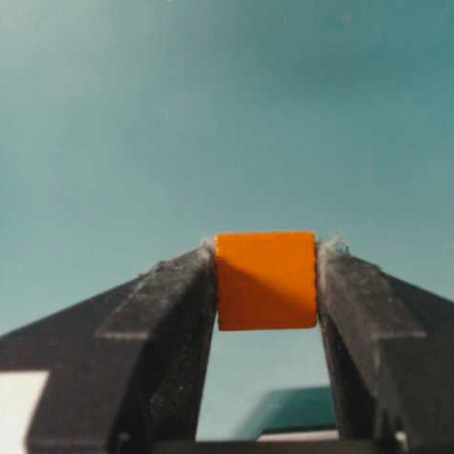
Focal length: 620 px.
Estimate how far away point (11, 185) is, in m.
0.319
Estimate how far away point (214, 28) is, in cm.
30.4
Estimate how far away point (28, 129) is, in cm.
31.7
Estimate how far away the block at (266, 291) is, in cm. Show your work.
Real span: about 2.4 cm
Opposite edges: (265, 233), (268, 329)
Span in the image = sqrt((268 - 265)^2 + (329 - 233)^2) = 96 px
Depth = focal length * real span / span in the image = 620 * 2.4 / 96 = 15.5 cm
